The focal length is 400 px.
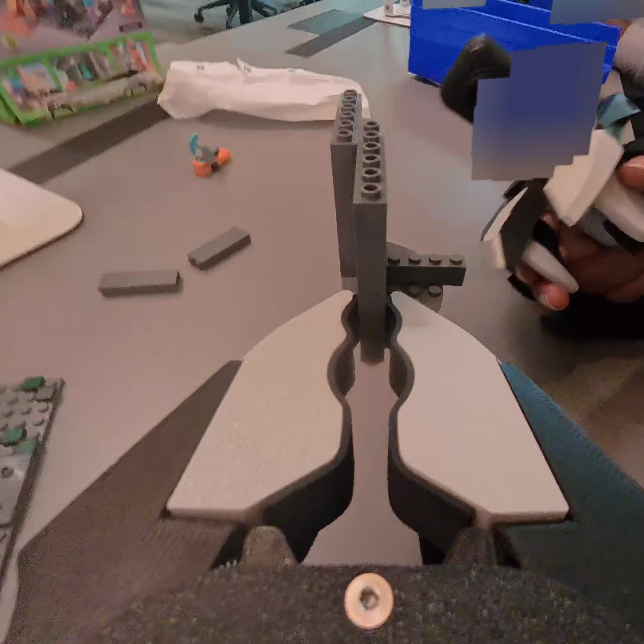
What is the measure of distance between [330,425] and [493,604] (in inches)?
1.56

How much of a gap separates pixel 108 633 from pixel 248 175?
0.413 meters

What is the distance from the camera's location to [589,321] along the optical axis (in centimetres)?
26.9

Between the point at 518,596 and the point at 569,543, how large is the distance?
0.049 feet

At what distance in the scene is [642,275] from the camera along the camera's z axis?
0.215m

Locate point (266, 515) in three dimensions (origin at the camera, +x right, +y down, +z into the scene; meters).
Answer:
(-0.008, 0.031, 0.064)

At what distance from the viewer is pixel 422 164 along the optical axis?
0.446 m

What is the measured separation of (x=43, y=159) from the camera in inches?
16.83

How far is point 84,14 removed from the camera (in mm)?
471

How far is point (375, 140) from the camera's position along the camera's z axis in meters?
0.117

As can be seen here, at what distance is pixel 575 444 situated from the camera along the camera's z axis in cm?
6.9

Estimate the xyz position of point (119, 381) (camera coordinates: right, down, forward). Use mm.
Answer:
(-115, 35, 253)

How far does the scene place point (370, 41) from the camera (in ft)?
2.676

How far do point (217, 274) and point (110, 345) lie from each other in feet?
0.285

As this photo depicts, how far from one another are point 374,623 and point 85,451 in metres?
0.217

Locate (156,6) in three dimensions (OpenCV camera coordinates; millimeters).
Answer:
(-1384, -2720, 3712)

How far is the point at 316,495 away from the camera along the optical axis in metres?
0.069
